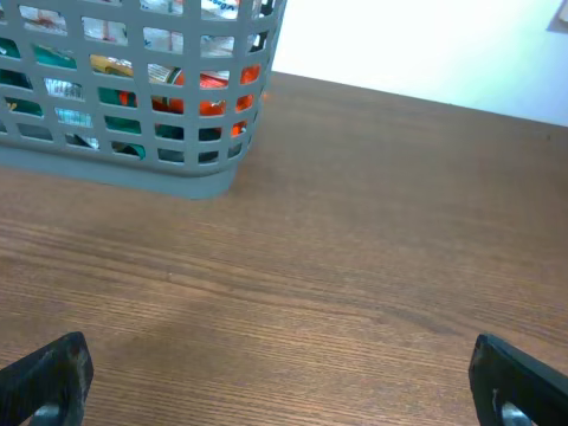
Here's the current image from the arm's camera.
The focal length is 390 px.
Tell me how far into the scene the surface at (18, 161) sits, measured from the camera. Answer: ~32.9 centimeters
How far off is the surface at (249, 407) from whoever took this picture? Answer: ~22.2 centimeters
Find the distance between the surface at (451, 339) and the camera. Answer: ~27.8 centimeters
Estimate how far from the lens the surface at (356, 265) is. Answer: ~31.7 centimeters
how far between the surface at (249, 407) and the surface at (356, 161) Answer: ~29.1 centimeters
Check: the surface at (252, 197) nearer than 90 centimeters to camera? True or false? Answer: true
